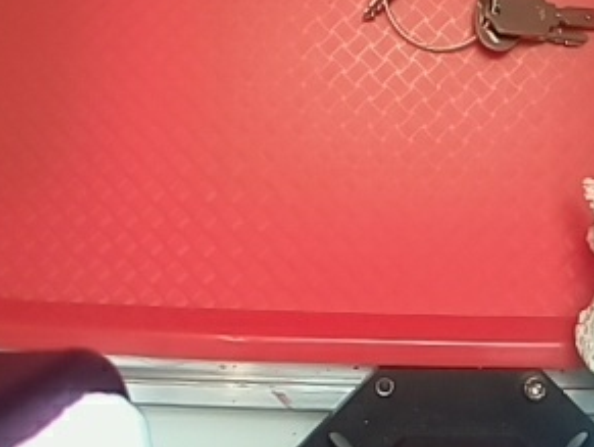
Depth reading at the tray seen at (152, 184) in millimetres? Leave out the unit. -> 297
How far away from the viewer does the spot at (329, 403) sit in millimetres? Leave out the unit. -> 290
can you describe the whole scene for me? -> a red, tray-like surface with a basketweave texture fills most of the view, with a raised edge running along its lower side. a few keys on a wire ring sit at the top right, and something pale and bumpy pokes in at the right edge. below the red edge there's a metallic strip, a black part with screws, and a dark shape with a bright patch at the bottom left.
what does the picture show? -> a close-up of a textured red surface with some keys on a ring near the top right and a dark gripper part at the bottom.
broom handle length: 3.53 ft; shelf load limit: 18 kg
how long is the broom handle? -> 3.53 ft
At what distance from the camera does the spot at (109, 296) appear in millimetres? Leave out the unit. -> 299
the depth at the spot at (421, 129) in millimetres? Leave out the unit. -> 284
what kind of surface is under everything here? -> a red surface with a woven-looking texture
